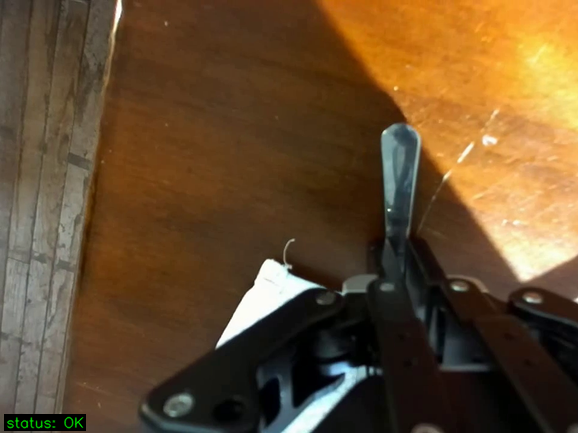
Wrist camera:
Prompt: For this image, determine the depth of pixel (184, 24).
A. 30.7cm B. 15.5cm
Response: B.

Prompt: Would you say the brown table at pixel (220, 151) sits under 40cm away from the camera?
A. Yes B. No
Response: A.

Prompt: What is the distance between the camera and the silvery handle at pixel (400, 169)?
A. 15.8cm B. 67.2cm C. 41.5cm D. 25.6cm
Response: A.

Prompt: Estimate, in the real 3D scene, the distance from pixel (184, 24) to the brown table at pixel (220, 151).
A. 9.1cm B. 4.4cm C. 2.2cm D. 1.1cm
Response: B.

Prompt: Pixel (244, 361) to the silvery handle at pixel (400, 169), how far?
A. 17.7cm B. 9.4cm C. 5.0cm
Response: B.

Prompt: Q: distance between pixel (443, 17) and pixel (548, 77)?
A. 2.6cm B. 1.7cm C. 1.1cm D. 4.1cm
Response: D.

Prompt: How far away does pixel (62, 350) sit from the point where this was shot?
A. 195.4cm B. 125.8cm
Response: B.

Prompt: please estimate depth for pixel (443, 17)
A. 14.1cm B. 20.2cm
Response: A.

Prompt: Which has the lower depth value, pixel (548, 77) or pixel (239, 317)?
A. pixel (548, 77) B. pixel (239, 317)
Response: A.

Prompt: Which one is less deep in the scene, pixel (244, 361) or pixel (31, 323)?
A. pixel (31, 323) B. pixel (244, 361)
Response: B.

